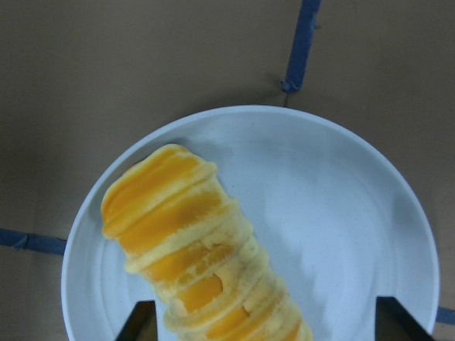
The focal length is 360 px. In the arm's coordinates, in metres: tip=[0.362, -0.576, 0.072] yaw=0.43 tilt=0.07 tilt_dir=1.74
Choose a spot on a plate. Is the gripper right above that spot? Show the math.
Plate: at (339, 220)
Where the gripper would land: (259, 287)
Error right in the image: about 0.051 m
Error up in the image: about 0.027 m
Image right, in the arm's axes = (cos(yaw), sin(yaw)) = (cos(0.43), sin(0.43)) = (0.909, 0.417)
Image up, in the arm's axes = (-sin(yaw), cos(yaw)) = (-0.417, 0.909)
Move = error right * image right + error up * image up = 0.051 * (0.909, 0.417) + 0.027 * (-0.417, 0.909) = (0.035, 0.046) m
Target = tip + move = (0.362, -0.576) + (0.035, 0.046) = (0.397, -0.530) m
Distance to move = sqrt(0.035^2 + 0.046^2) = 0.058 m
Lined up (within 0.02 m)? 0.058 >= 0.02, so no
